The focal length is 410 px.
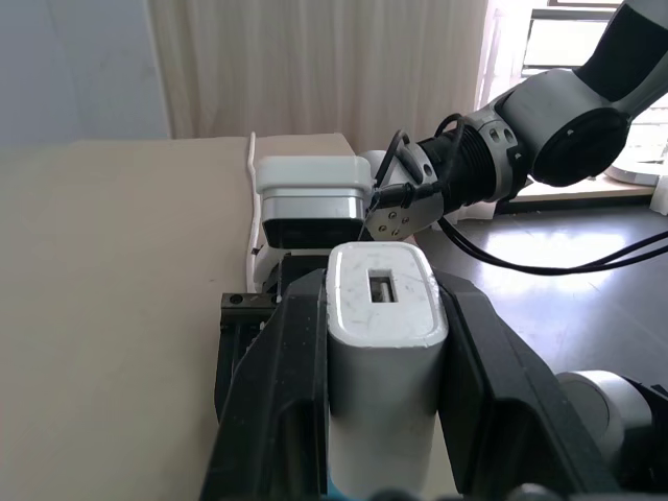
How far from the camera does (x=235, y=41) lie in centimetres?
108.5

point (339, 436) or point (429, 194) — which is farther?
point (429, 194)

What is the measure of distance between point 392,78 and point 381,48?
0.296 feet

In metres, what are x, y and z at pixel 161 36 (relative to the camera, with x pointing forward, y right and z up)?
(1.069, -0.460, 0.569)

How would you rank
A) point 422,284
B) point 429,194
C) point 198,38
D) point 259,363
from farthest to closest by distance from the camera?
point 198,38, point 429,194, point 422,284, point 259,363

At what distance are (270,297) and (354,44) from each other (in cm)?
108.8

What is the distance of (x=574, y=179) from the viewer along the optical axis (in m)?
0.294

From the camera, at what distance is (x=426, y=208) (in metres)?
0.284

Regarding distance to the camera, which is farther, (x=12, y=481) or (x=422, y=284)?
(x=12, y=481)

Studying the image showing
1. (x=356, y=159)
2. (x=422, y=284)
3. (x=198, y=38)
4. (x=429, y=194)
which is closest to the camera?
(x=422, y=284)

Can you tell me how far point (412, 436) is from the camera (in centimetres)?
8.2

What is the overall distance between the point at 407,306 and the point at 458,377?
0.016 metres

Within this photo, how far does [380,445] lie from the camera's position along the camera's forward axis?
0.082 meters

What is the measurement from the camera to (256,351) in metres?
0.067

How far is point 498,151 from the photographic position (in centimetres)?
27.2

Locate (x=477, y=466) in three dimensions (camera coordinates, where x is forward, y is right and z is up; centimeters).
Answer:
(6.6, 2.3, -3.5)

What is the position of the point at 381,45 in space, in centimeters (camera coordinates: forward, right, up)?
(112.6, 12.4, 56.9)

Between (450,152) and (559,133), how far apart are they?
70 millimetres

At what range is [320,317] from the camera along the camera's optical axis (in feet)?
0.246

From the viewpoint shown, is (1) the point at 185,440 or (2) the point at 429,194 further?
(2) the point at 429,194

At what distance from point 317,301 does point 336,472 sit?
0.040 m

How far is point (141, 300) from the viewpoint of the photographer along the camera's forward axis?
0.965ft

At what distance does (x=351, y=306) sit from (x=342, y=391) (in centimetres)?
1.6
